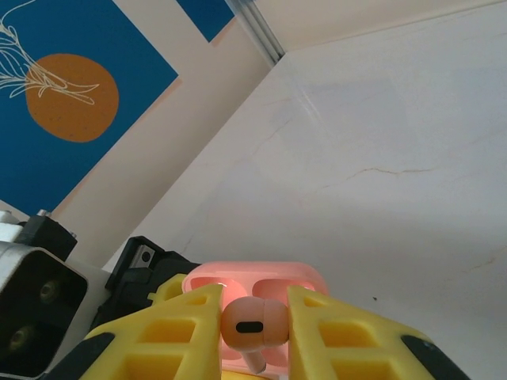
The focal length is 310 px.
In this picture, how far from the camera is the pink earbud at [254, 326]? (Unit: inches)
3.1 in
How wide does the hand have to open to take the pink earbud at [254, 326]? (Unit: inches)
0.7 in
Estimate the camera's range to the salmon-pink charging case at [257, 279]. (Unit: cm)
11.2 cm
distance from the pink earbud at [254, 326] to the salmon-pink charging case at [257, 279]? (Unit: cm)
3.2 cm
